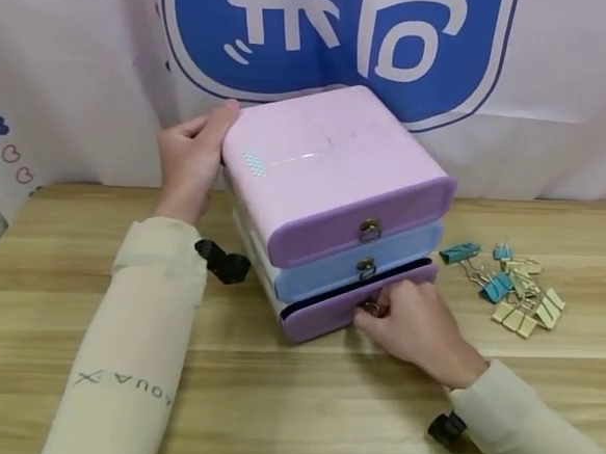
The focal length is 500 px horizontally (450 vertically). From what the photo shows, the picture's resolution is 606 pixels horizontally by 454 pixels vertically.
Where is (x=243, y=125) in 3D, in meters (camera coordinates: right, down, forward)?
(-0.060, -0.117, 0.533)

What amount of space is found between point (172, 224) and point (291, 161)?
12.6cm

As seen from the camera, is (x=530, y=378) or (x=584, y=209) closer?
(x=530, y=378)

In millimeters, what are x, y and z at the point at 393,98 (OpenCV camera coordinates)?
(110, -176, 602)

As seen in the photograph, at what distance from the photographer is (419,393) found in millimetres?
546

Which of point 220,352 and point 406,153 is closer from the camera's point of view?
point 406,153

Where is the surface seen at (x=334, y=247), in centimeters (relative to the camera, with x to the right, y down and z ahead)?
(3.1, 2.2, 48.9)

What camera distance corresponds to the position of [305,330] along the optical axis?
0.586 metres

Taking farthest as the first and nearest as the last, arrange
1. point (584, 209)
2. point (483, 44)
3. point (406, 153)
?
point (584, 209)
point (483, 44)
point (406, 153)

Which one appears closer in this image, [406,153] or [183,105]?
[406,153]

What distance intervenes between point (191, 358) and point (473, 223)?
432 millimetres

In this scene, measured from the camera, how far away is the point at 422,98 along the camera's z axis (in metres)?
0.607

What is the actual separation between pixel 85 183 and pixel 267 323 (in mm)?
411

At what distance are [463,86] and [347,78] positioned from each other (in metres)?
0.145

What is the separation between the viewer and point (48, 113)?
737 millimetres

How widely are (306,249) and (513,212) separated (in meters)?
0.420

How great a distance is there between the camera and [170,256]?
0.447 m

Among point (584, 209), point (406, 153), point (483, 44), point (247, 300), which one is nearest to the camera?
point (406, 153)

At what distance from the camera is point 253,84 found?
0.622m

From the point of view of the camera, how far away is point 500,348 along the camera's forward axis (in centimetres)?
57.4

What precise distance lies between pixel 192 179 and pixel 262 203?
8.4 cm

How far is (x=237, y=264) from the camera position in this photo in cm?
50.7

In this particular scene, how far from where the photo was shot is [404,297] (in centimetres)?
50.2
